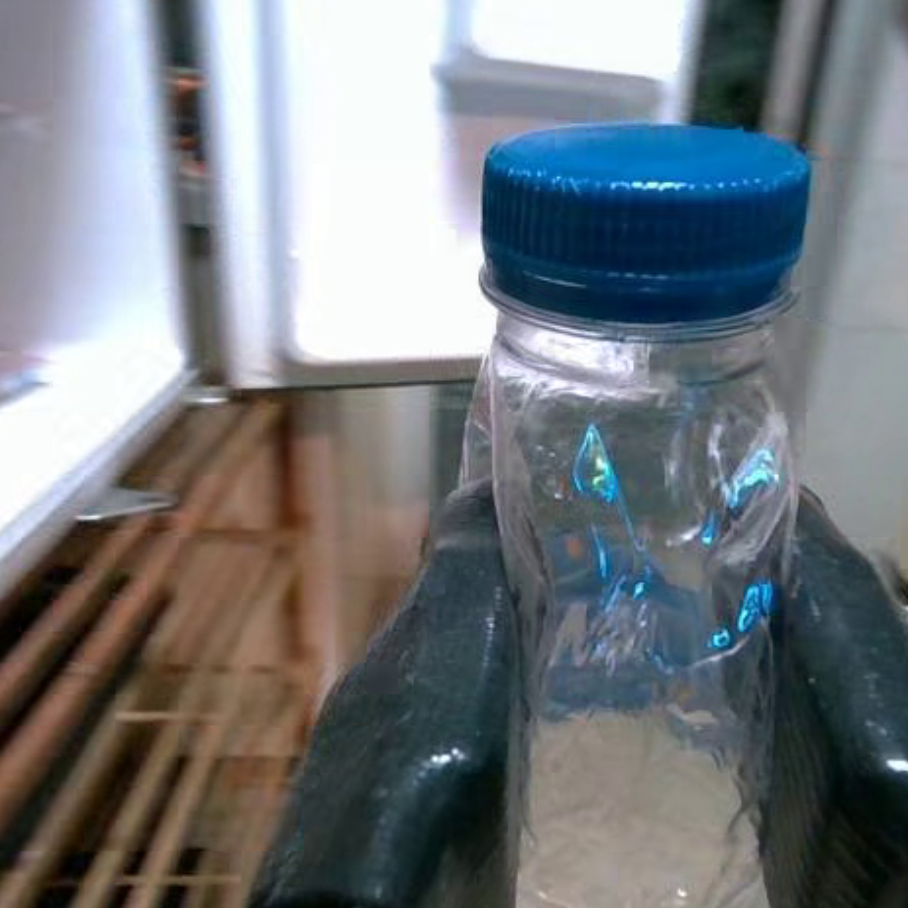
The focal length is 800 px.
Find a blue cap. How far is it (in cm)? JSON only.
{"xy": [646, 197], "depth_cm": 6.2}
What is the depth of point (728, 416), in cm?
7.2
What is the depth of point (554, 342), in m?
0.071
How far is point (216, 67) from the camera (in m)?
0.533
